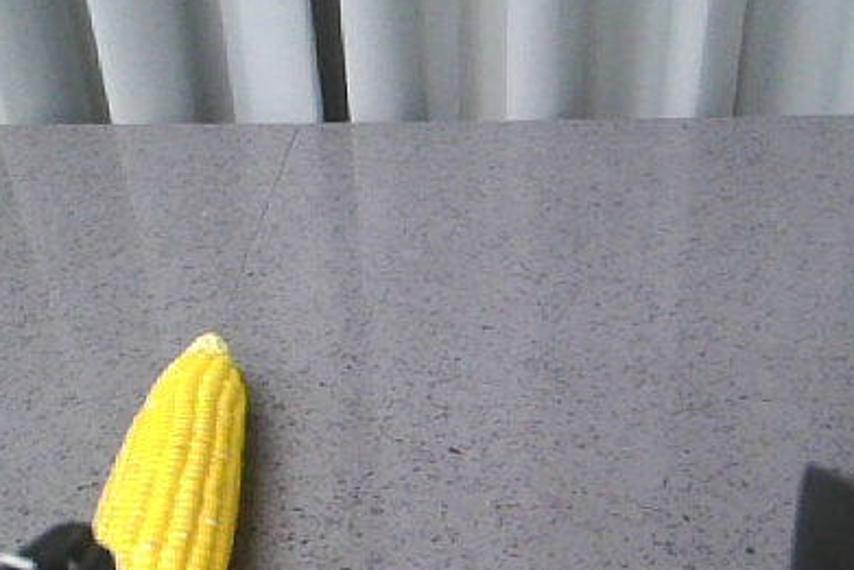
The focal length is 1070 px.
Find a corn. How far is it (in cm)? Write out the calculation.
Pixel: (169, 507)
Endpoints: (98, 504), (235, 524)
Apparent span = sqrt((235 - 98)**2 + (524 - 504)**2) = 138 px
Real span ~ 4.8 cm
Depth = focal length * real span / apparent span = 1070 * 4.8 / 138 = 37.2 cm
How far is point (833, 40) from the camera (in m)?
0.739
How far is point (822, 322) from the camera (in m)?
0.536
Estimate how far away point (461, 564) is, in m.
0.406
